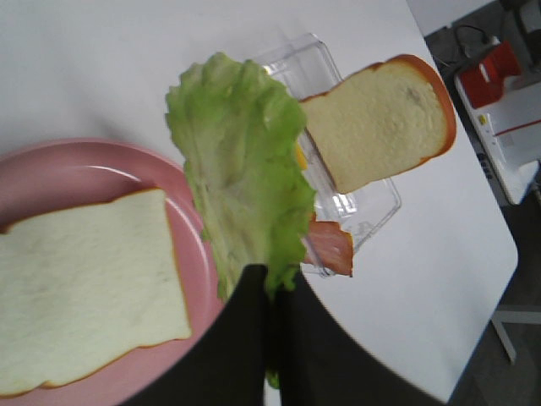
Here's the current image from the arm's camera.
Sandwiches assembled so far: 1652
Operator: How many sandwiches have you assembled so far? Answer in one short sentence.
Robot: I have assembled 1652 sandwiches so far.
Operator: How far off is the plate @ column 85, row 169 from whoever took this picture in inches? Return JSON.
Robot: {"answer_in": 11.1}
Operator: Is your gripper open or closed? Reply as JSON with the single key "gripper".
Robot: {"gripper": "closed"}
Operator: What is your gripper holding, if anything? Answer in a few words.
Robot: A green lettuce leaf
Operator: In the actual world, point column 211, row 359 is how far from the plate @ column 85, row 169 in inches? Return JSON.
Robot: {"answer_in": 9.5}
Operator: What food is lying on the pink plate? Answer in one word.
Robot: Bread
